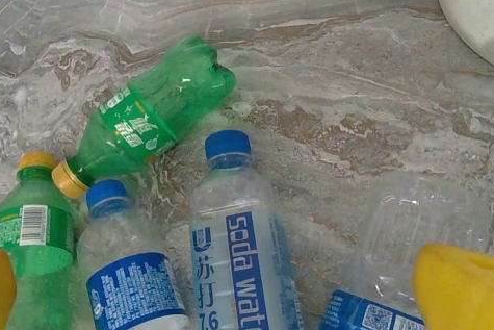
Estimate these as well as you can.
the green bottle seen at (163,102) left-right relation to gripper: left
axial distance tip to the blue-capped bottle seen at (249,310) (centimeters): 8.0
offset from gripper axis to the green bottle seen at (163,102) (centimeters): 3.5 to the left and 4.8 down
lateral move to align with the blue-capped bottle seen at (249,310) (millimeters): 20 to the right
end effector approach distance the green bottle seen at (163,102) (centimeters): 20.5
